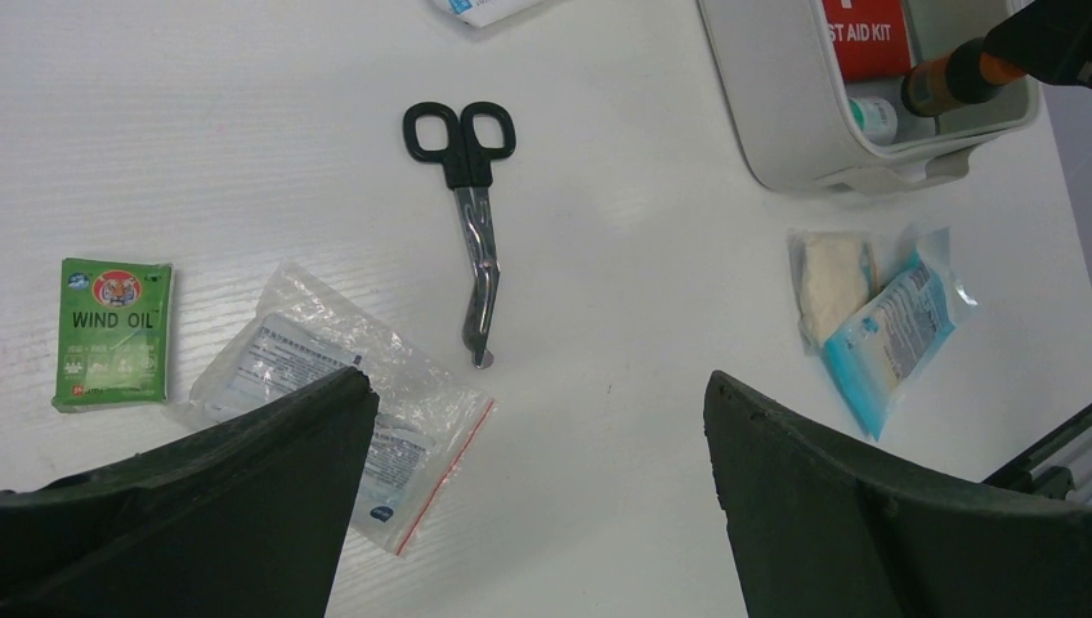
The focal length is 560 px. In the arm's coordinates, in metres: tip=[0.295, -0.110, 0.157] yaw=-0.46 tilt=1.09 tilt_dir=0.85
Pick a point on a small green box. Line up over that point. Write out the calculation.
Small green box: pixel (115, 295)
Where the gripper would land: (418, 384)
Offset right in the picture ≈ -0.125 m
Offset up in the picture ≈ 0.033 m
Picture right, in the arm's axes = (cos(yaw), sin(yaw)) = (cos(-0.46), sin(-0.46)) = (0.896, -0.444)
Picture up, in the arm's axes = (-sin(yaw), cos(yaw)) = (0.444, 0.896)
Move = offset right × picture right + offset up × picture up = -0.125 × (0.896, -0.444) + 0.033 × (0.444, 0.896) = (-0.097, 0.085) m
New position = tip + move = (0.295, -0.110) + (-0.097, 0.085) = (0.198, -0.025) m
Length of the move = √((-0.097)² + 0.085²) = 0.129 m
Lined up before moving (within 0.02 m)? 0.129 ≥ 0.02, so no
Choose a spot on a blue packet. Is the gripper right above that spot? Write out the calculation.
Blue packet: pixel (881, 348)
Where the gripper would land: (418, 384)
Offset right in the picture ≈ 0.350 m
Offset up in the picture ≈ 0.030 m
Picture right, in the arm's axes = (cos(yaw), sin(yaw)) = (cos(-0.46), sin(-0.46)) = (0.896, -0.444)
Picture up, in the arm's axes = (-sin(yaw), cos(yaw)) = (0.444, 0.896)
Move = offset right × picture right + offset up × picture up = 0.350 × (0.896, -0.444) + 0.030 × (0.444, 0.896) = (0.327, -0.129) m
New position = tip + move = (0.295, -0.110) + (0.327, -0.129) = (0.622, -0.239) m
Length of the move = √(0.327² + (-0.129)²) = 0.352 m
Lined up (within 0.02 m)? 0.352 ≥ 0.02, so no
